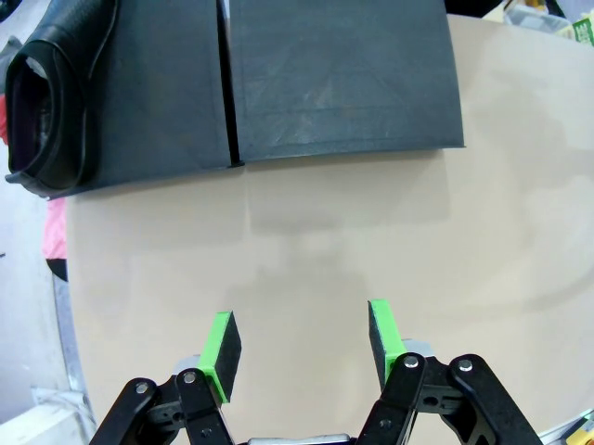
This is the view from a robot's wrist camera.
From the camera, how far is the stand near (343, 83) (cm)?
That's 28.3 cm.
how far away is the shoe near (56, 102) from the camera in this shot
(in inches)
It's roughly 7.9 in from the lens.
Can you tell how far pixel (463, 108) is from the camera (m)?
It's about 0.356 m away.
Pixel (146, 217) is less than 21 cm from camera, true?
nope
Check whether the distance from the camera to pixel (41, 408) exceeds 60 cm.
yep
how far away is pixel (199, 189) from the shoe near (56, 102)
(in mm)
It's about 182 mm.
